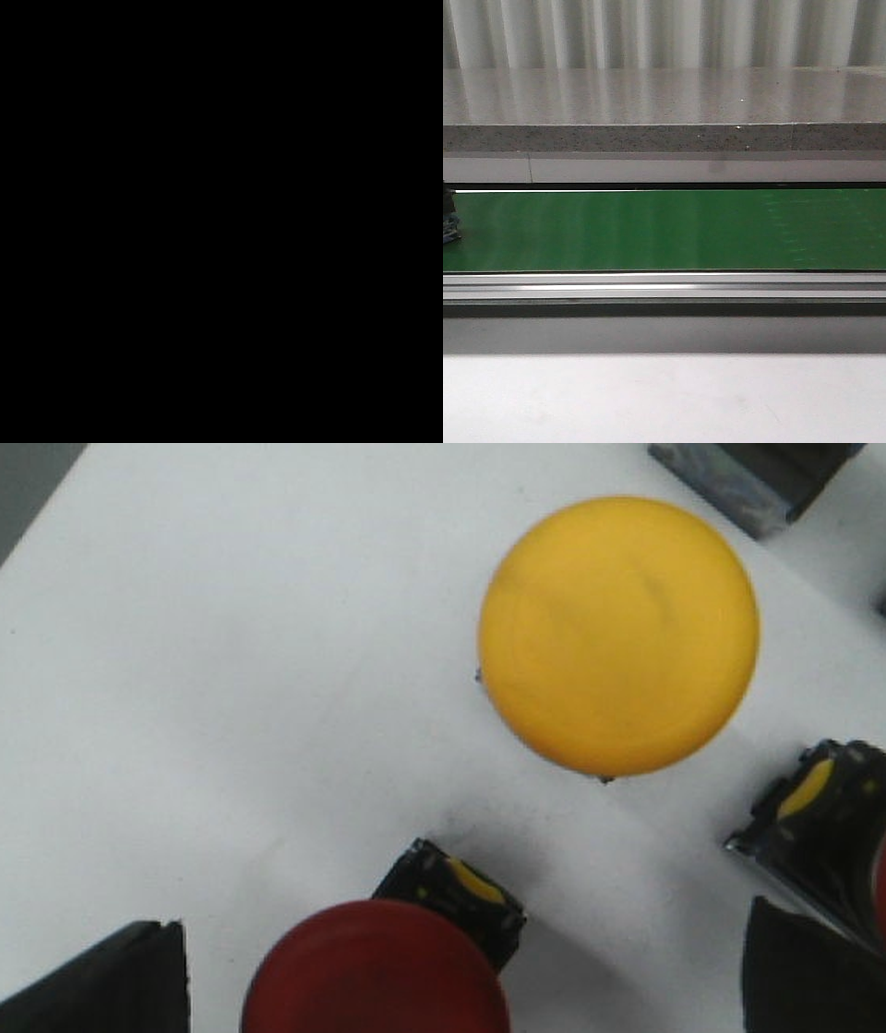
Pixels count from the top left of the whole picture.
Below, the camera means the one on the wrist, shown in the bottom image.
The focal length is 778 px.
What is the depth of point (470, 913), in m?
0.144
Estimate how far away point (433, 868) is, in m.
0.148
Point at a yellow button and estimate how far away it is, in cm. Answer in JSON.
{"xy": [620, 634], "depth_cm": 10.5}
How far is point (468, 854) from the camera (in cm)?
18.3
